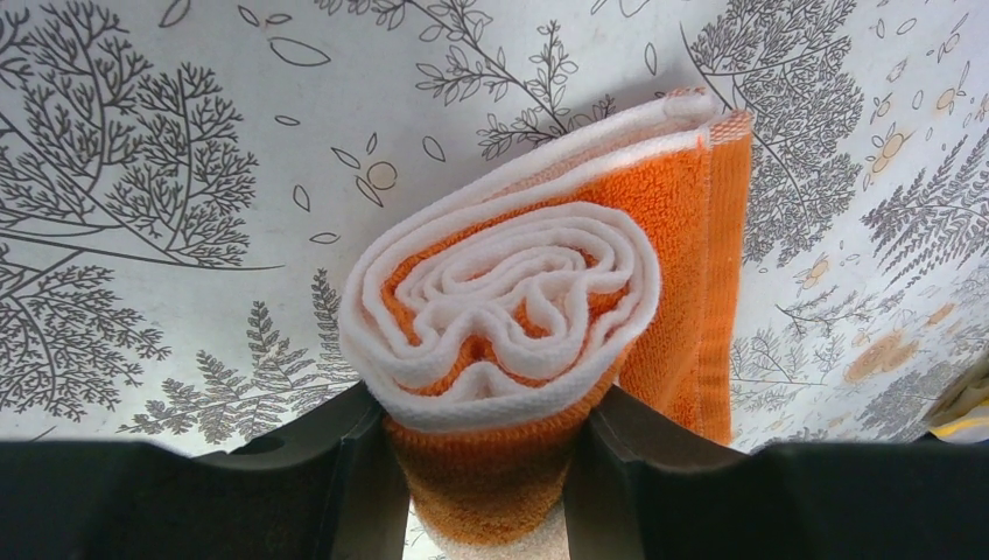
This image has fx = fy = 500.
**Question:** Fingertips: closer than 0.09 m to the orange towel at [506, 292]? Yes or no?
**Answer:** yes

